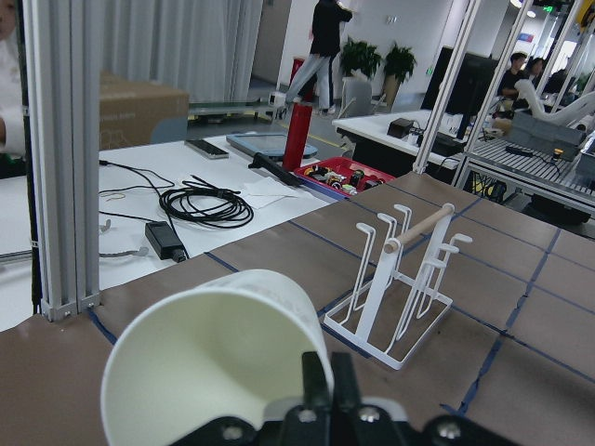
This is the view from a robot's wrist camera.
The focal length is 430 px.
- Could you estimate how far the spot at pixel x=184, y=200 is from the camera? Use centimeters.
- 108.9 centimeters
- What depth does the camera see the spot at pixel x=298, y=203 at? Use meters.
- 1.232 meters
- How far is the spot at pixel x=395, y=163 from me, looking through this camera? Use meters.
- 2.132 meters
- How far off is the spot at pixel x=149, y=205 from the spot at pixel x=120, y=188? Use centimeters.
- 11.8 centimeters
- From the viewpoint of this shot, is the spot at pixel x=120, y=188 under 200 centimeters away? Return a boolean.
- true
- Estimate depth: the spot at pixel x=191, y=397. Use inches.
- 7.8 inches
